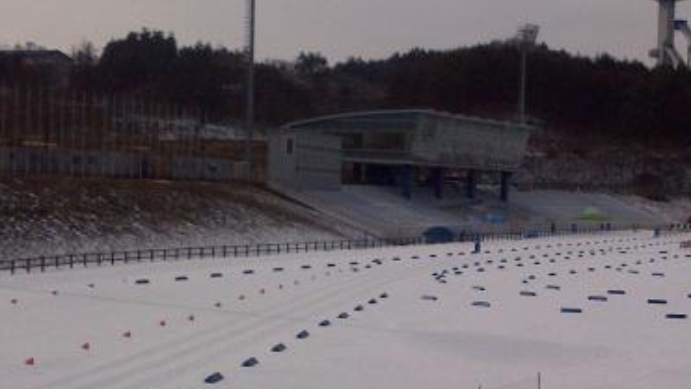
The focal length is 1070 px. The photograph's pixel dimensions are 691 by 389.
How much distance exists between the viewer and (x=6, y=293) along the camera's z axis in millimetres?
38614

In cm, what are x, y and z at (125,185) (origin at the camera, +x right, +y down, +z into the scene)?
(-1344, -52, 6924)

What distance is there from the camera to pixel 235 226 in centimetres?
6941

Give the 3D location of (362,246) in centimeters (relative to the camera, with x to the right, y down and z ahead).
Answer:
(114, 338, 6950)

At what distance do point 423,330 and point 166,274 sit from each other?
18.5 meters

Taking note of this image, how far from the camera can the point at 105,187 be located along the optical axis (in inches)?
2633

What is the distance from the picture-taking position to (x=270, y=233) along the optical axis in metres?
71.0

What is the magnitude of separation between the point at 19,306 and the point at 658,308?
21246mm

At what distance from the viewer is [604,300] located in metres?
39.0

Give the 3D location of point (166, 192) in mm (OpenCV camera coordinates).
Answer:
(-11179, -65, 70469)

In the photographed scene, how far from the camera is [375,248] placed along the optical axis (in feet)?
222

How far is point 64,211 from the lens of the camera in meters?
60.4

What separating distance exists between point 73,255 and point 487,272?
19.1 meters

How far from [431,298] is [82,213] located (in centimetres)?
2849

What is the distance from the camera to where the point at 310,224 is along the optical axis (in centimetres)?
7564

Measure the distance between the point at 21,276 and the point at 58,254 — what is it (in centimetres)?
1038

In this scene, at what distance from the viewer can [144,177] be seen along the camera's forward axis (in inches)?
3076

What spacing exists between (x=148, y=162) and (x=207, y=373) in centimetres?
5642
